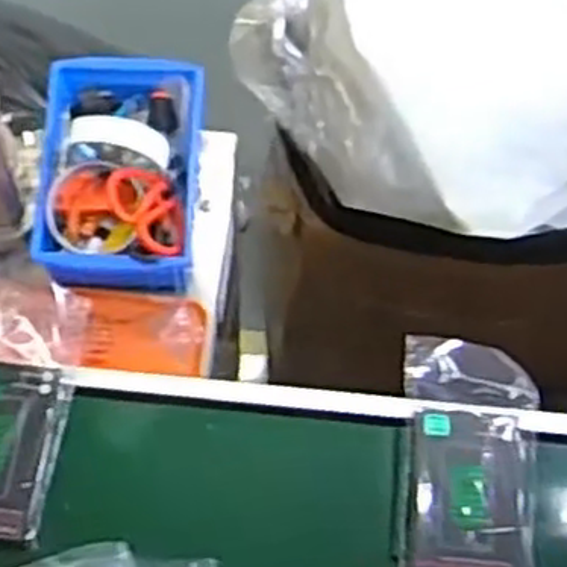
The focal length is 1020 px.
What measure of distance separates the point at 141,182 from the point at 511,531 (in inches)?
16.32

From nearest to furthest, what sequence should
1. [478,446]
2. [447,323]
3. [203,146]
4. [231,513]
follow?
[478,446]
[231,513]
[203,146]
[447,323]

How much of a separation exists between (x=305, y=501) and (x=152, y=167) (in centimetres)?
30.6

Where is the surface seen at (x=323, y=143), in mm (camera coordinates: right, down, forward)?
(43, -149, 1117)

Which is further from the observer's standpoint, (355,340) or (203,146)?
(355,340)

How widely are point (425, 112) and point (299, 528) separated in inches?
18.94

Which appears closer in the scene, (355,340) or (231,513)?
(231,513)

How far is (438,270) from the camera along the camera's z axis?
1.22 metres

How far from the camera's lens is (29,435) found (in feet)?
2.41

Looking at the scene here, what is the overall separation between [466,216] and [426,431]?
15.23 inches

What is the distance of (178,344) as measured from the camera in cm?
86.7

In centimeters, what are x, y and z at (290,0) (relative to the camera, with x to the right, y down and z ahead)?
(0.6, -29.7, 112.0)

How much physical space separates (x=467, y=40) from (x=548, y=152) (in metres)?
0.16

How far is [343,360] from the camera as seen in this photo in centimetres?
133.1

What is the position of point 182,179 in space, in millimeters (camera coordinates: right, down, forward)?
(-87, -88, 888)

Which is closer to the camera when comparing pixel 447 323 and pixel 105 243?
pixel 105 243

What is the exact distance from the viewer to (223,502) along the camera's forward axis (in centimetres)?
86.8

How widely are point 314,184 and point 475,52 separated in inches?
8.66

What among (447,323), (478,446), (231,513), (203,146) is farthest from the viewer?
(447,323)

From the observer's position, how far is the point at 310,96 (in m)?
1.11

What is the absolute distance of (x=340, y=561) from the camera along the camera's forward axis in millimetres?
793

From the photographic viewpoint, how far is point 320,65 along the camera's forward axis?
1.16 meters

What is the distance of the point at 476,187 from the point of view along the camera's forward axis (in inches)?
42.07
